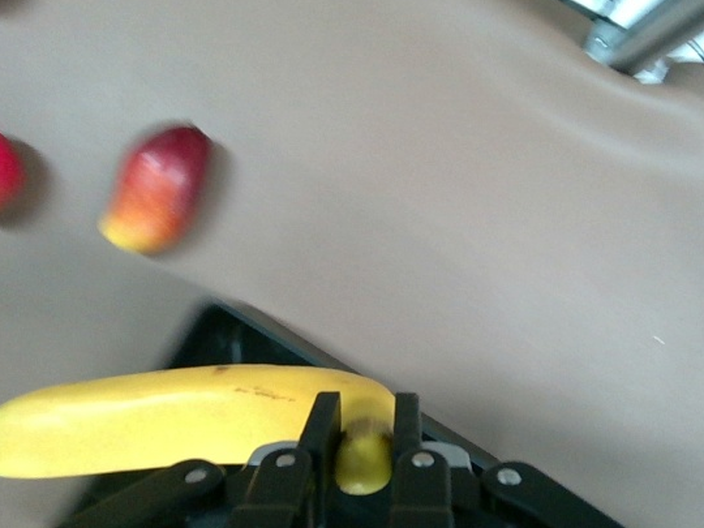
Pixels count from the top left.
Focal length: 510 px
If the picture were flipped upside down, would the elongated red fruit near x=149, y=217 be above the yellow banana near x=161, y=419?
No
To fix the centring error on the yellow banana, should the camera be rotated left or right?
Left
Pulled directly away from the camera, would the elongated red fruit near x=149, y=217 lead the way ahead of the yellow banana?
Yes
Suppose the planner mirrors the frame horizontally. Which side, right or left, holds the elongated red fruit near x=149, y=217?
Right
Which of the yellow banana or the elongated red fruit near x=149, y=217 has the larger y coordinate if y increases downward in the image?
The yellow banana
